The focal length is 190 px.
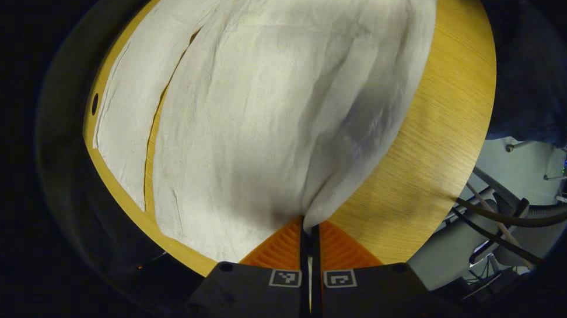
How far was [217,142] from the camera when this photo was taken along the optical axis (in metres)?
0.144

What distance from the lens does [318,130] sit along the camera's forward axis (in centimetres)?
12.1

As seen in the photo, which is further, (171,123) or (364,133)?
(171,123)

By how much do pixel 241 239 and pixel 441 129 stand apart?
0.199m

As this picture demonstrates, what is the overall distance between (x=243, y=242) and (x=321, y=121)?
14.3cm

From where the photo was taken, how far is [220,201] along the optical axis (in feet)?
0.511

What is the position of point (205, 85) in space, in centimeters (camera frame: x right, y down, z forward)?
(-6.8, -6.8, 13.6)

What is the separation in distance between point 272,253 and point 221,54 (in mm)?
167

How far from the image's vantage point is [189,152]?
0.506 ft

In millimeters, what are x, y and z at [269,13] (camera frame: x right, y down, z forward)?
(-19, -134, 109)

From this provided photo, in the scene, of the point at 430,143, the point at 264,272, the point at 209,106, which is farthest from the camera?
the point at 209,106

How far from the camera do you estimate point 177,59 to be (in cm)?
14.2

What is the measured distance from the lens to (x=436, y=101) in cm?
9.3

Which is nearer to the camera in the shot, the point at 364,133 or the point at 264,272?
the point at 264,272

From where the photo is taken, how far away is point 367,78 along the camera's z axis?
0.104 m

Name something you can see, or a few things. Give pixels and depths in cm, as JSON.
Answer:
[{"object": "wooden tabletop", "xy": [441, 122], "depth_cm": 9.5}]

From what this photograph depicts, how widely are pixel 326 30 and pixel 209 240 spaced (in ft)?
0.806

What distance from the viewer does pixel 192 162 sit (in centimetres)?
15.5
